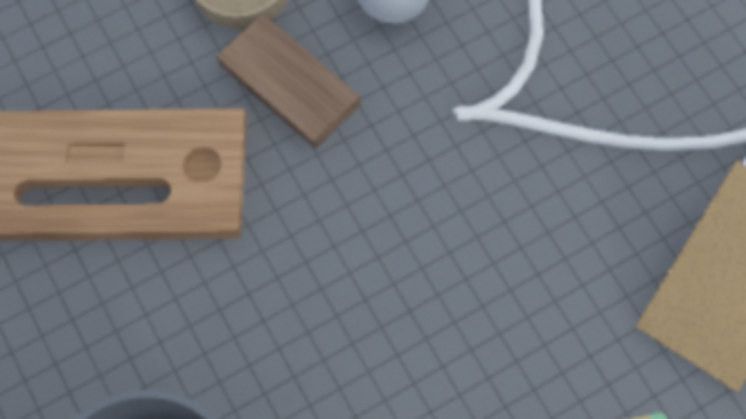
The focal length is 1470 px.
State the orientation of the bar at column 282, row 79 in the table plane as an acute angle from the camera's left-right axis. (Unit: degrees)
44°
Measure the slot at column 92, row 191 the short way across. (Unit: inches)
0.5 in
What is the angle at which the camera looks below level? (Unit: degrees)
70°
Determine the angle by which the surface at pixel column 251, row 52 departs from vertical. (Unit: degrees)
90°
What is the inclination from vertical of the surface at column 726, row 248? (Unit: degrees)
58°
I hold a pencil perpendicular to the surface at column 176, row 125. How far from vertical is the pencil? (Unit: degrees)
0°
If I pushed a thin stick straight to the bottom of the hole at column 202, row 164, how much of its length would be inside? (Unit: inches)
0.3 in
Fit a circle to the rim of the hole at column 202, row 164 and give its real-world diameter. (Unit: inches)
0.8 in
